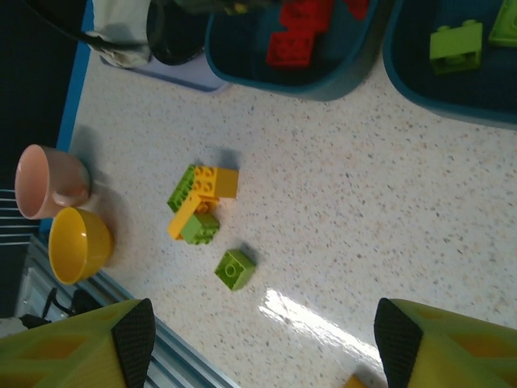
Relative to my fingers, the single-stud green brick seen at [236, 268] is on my left.
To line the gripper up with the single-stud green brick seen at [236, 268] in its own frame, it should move 2.7 cm left and 14.2 cm down.
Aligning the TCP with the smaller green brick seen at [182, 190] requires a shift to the left.
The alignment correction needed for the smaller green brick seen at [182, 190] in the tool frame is 10.0 cm left and 9.6 cm down.
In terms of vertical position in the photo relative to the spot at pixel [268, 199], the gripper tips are further down.
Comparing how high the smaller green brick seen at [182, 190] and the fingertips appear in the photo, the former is higher.
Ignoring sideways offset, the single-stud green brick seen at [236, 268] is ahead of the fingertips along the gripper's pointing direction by 19.7 cm.
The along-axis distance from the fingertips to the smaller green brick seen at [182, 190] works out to 29.1 cm.
